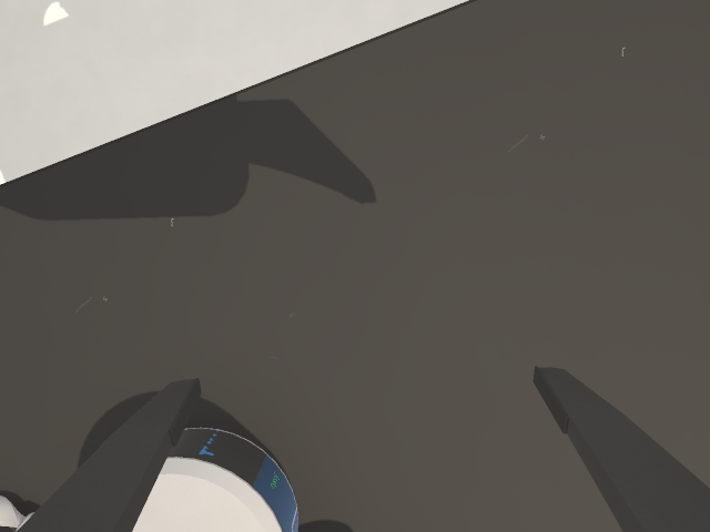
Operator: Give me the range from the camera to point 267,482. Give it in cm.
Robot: about 18.8 cm
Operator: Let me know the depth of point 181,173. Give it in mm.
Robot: about 199 mm
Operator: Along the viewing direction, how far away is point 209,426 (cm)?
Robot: about 20.8 cm
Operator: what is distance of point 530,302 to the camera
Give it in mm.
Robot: about 198 mm
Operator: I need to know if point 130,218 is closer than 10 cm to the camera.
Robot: nope
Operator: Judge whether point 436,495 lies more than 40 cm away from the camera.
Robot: nope
